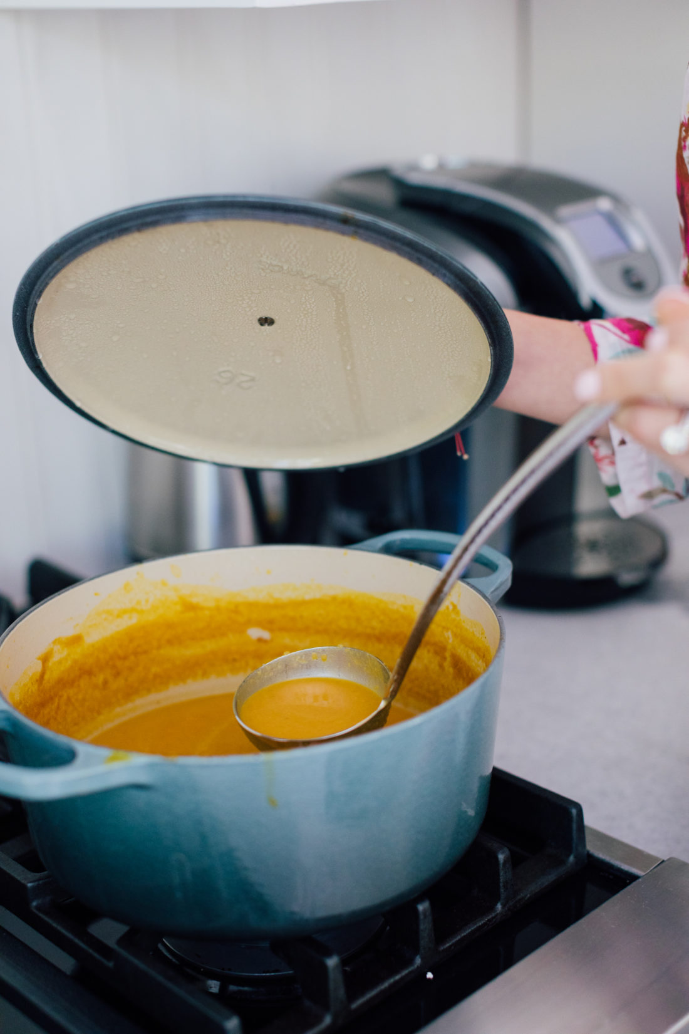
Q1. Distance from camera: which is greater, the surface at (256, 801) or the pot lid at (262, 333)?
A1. The pot lid at (262, 333) is the more distant one.

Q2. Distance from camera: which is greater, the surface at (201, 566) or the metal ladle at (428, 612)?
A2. The surface at (201, 566) is the more distant one.

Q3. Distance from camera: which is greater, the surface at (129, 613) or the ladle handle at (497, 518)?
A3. The surface at (129, 613) is the more distant one.

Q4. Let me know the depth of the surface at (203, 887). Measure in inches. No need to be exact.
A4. Looks like 26 inches.

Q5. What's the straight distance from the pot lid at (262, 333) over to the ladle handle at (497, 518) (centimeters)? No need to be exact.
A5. Looks like 19 centimeters.

